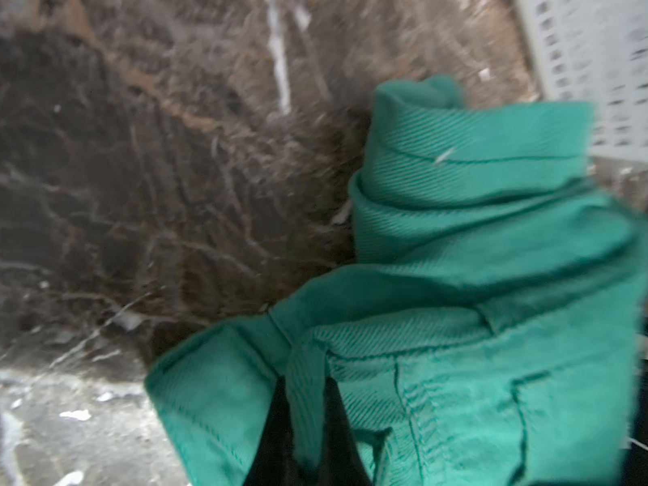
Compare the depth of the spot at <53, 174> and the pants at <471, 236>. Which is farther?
pants at <471, 236>
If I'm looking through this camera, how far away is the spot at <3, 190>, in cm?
8.0
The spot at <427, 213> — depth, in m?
0.117
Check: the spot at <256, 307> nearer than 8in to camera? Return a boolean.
true
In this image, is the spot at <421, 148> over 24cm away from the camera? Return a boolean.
false
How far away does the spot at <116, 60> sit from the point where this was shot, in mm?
90
